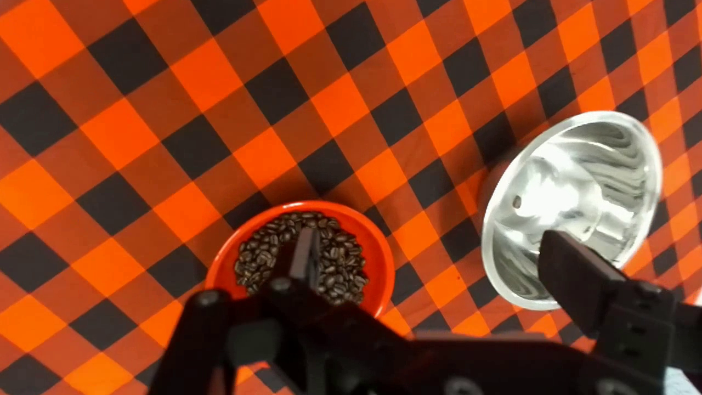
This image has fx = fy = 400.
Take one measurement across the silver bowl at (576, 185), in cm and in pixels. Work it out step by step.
Physical size: about 19.7 cm
Opposite edges: (483, 262), (658, 151)
Size in the image = sqrt((658 - 483)^2 + (262 - 151)^2) = 207 px
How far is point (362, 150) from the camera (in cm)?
36.9
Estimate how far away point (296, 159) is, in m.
0.35
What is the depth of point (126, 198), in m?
0.32
